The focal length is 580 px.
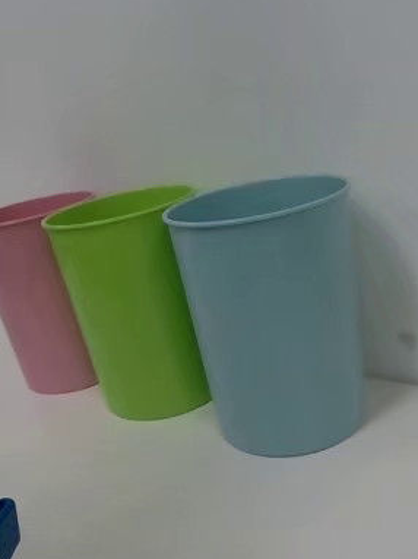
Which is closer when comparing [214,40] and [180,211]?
[180,211]

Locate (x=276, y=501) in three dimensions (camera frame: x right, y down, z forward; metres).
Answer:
(0.056, 0.182, 0.454)

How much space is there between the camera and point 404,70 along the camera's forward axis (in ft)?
1.61

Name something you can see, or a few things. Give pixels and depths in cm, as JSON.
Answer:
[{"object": "pink bin", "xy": [29, 291], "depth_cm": 68.5}, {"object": "lime green bin", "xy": [133, 300], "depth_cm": 57.8}, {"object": "light blue bin", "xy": [274, 310], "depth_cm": 46.3}]

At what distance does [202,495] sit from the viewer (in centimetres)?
48.1

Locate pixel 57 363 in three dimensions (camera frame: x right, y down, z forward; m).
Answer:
(-0.188, 0.106, 0.716)

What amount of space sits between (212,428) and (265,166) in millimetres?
275

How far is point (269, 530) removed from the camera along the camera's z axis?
424mm

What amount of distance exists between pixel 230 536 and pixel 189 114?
43.5cm

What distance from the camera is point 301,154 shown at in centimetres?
57.8

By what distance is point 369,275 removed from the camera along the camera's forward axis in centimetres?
57.6

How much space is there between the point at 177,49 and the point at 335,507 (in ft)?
1.56

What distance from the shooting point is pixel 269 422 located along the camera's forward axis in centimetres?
50.0

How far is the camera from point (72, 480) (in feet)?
1.77

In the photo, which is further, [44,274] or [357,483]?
[44,274]

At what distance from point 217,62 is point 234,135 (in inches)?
2.82

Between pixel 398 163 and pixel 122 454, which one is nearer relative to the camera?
pixel 398 163

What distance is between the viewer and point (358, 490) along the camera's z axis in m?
0.45
